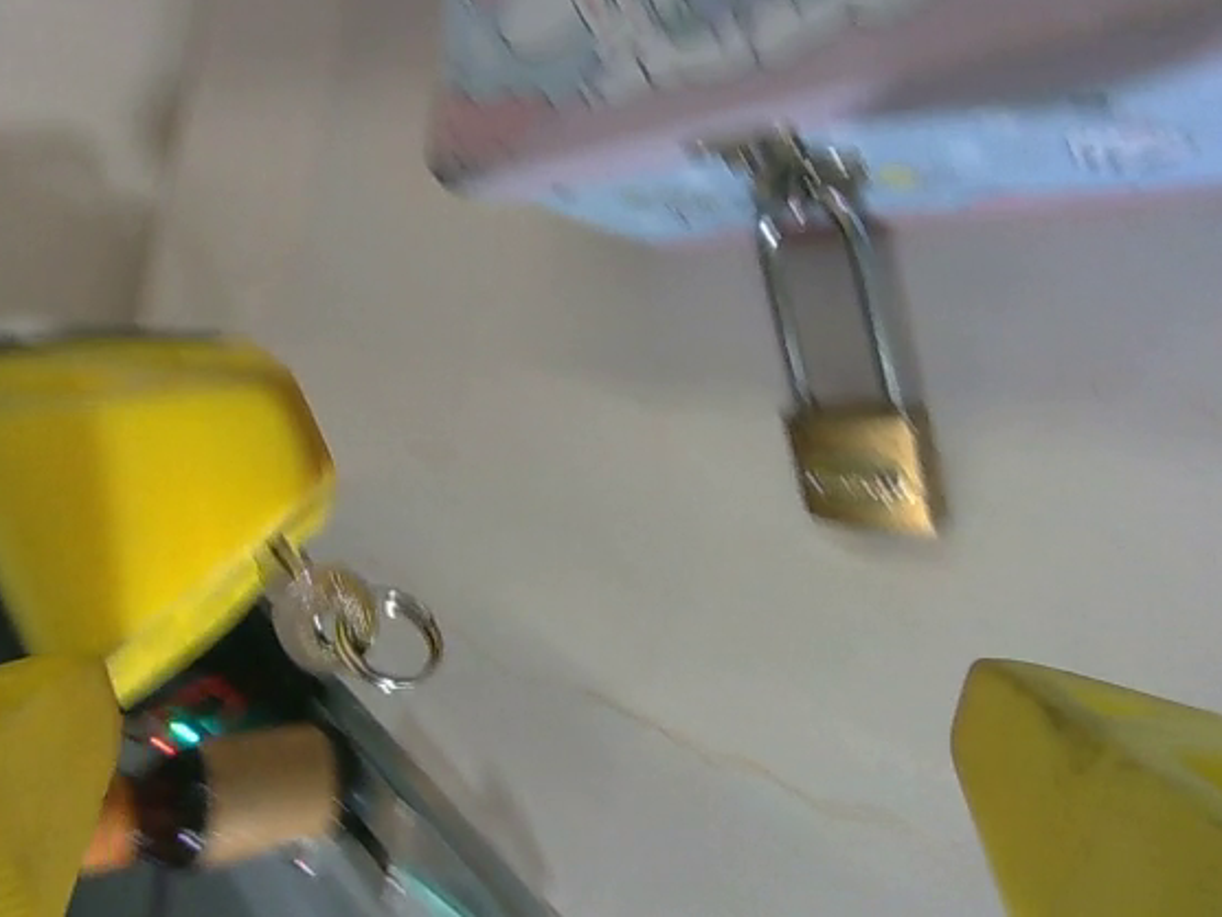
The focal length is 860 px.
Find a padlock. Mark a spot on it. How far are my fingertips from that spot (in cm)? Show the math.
Where the fingertips would meet: pixel (536, 699), depth ≈ 9.4 cm
Padlock: pixel (867, 466), depth ≈ 17.4 cm
Forward = object depth − fingertip depth = 17.4 − 9.4 = 8.0 cm
Right of the fingertips ≈ 6.9 cm
Down from the fingertips ≈ -1.8 cm
Straight-line distance = √(forward² + right² + down²) = √(8.0² + 6.9² + (-1.8)²) = 10.7 cm
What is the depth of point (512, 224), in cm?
30.4
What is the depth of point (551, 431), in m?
0.28
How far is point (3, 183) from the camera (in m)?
0.60
